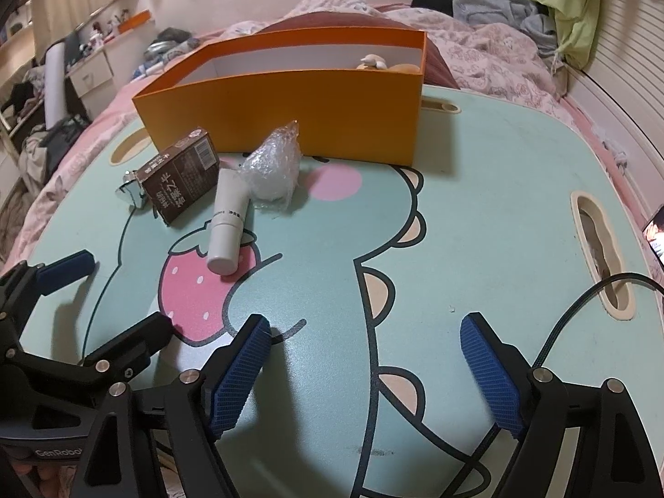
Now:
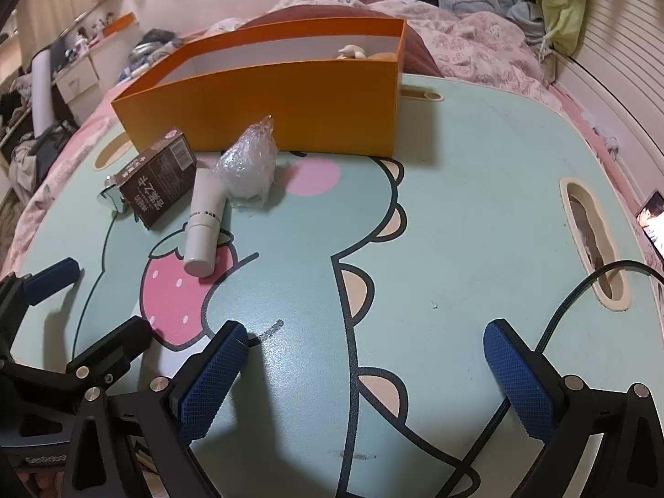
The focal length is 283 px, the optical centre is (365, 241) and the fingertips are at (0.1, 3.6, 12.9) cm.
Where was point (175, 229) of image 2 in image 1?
[196, 227]
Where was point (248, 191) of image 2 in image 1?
[272, 194]
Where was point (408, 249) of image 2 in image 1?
[427, 255]
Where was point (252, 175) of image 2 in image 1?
[278, 178]
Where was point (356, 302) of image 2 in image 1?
[377, 304]
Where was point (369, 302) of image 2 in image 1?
[390, 304]
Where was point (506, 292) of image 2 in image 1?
[518, 299]
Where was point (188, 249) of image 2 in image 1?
[212, 247]
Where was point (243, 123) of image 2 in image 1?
[268, 126]
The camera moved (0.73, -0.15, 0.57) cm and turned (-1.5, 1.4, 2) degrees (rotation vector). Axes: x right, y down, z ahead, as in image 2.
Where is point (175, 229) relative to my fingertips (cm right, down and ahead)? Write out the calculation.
Match in image 1: (196, 227)
Lens distortion: too large to triangulate
Depth by eye ≈ 14.3 cm
Right of the camera ≈ -11.5 cm
Down from the camera ≈ -0.7 cm
From the fingertips = (right, down, depth) - fingertips = (-11.5, -0.7, 14.3) - (0.1, 3.6, 12.9) = (-11.6, -4.3, 1.4) cm
Would closing now pinch that exact spot? no
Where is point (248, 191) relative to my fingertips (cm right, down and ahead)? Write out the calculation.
Match in image 1: (272, 194)
Lens distortion: too large to triangulate
Depth by eye ≈ 14.1 cm
Right of the camera ≈ -6.3 cm
Down from the camera ≈ -2.7 cm
From the fingertips = (right, down, depth) - fingertips = (-6.3, -2.7, 14.1) - (0.1, 3.6, 12.9) = (-6.4, -6.3, 1.2) cm
Would closing now pinch that exact spot? no
